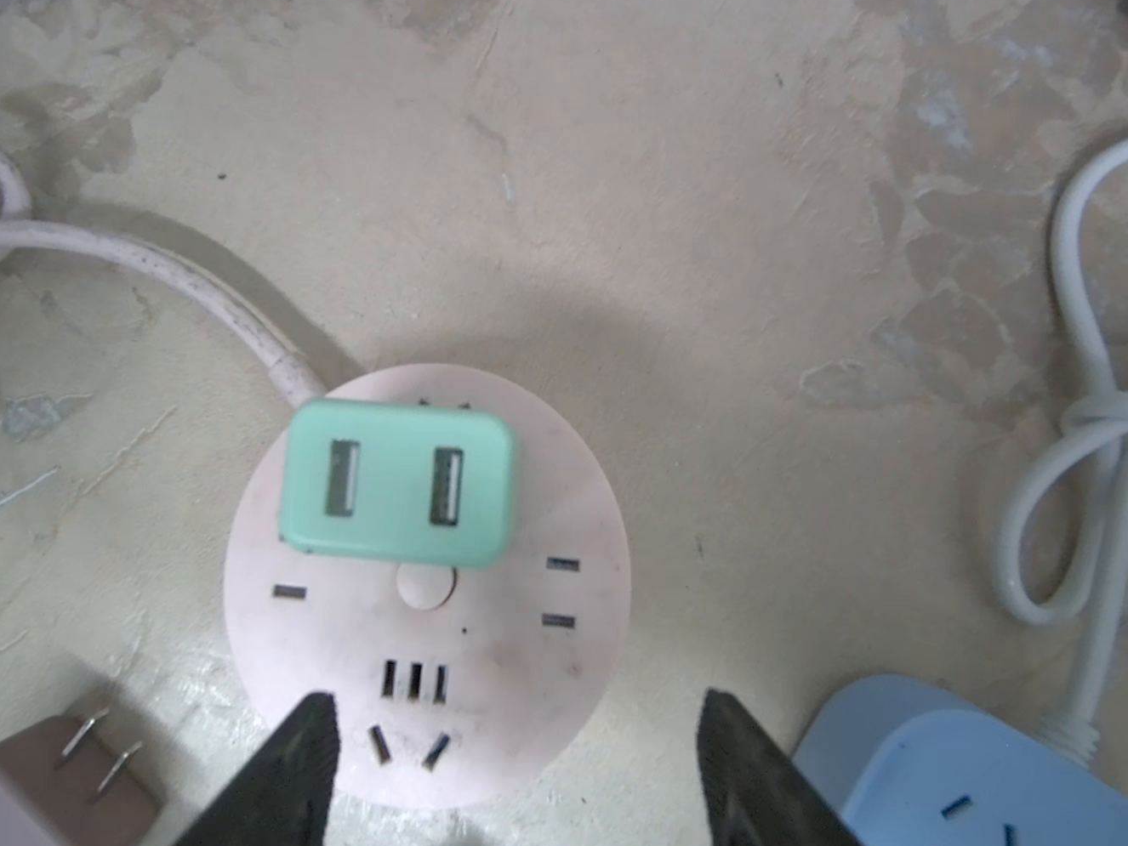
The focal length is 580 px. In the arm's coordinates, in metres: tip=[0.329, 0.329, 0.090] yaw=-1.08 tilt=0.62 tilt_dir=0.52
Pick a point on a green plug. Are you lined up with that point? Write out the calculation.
Green plug: pixel (401, 477)
Spot straight below the gripper: (517, 663)
Offset right in the picture ≈ -0.019 m
Offset up in the picture ≈ 0.039 m
Picture right, in the arm's axes = (cos(yaw), sin(yaw)) = (cos(-1.08), sin(-1.08)) = (0.471, -0.882)
Picture up, in the arm's axes = (-sin(yaw), cos(yaw)) = (0.882, 0.471)
Move = offset right * picture right + offset up * picture up = -0.019 * (0.471, -0.882) + 0.039 * (0.882, 0.471) = (0.025, 0.035) m
New position = tip + move = (0.329, 0.329) + (0.025, 0.035) = (0.354, 0.364) m
Length of the move = sqrt(0.025^2 + 0.035^2) = 0.043 m
Lined up (within 0.02 m)? 0.043 >= 0.02, so no
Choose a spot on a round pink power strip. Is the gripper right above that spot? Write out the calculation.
Round pink power strip: pixel (464, 661)
Spot straight below the gripper: (517, 663)
Offset right in the picture ≈ -0.013 m
Offset up in the picture ≈ 0.000 m
Picture right, in the arm's axes = (cos(yaw), sin(yaw)) = (cos(-1.08), sin(-1.08)) = (0.471, -0.882)
Picture up, in the arm's axes = (-sin(yaw), cos(yaw)) = (0.882, 0.471)
Move = offset right * picture right + offset up * picture up = -0.013 * (0.471, -0.882) + 0.000 * (0.882, 0.471) = (-0.006, 0.011) m
New position = tip + move = (0.329, 0.329) + (-0.006, 0.011) = (0.323, 0.340) m
Length of the move = sqrt((-0.006)^2 + 0.011^2) = 0.013 m
Lined up (within 0.02 m)? 0.013 < 0.02, so yes
